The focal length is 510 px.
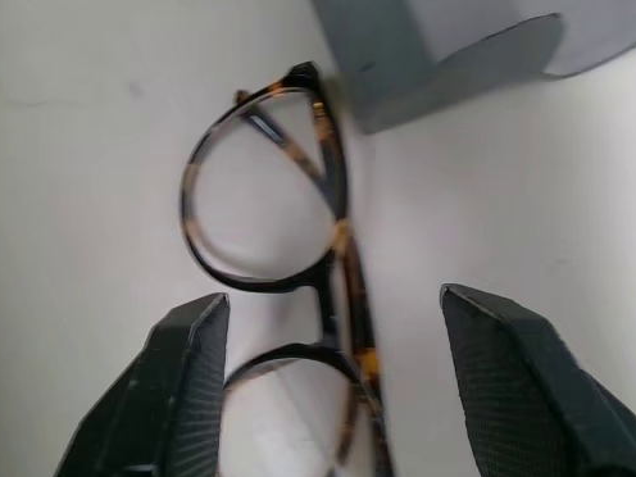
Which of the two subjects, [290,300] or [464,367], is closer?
[464,367]

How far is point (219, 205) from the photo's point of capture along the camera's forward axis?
0.466 ft

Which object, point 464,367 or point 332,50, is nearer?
point 464,367

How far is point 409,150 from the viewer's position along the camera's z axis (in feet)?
0.498

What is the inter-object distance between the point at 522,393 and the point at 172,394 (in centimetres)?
4.8

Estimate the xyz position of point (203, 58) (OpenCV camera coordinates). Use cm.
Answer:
(-3.4, -5.4, 15.0)

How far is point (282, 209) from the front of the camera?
14.4 centimetres

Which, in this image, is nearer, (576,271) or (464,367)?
(464,367)

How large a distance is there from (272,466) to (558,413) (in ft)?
0.286

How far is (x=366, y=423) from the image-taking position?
0.135m

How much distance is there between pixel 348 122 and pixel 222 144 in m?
0.037

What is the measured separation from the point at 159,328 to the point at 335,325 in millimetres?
69

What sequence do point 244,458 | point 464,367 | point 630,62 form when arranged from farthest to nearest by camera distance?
point 630,62, point 244,458, point 464,367

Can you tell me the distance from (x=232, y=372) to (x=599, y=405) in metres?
0.091

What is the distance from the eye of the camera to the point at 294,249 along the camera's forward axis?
0.142 m

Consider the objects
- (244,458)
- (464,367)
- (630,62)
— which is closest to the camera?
(464,367)

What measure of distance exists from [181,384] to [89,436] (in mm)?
13

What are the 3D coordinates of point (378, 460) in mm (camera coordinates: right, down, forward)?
(16, 59, 133)

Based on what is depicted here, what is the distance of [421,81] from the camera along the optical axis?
13.6 cm

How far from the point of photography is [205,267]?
138 mm

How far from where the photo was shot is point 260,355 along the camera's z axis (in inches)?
5.32

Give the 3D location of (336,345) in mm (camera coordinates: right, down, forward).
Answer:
(5, 29, 138)

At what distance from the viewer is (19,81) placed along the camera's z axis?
142 millimetres
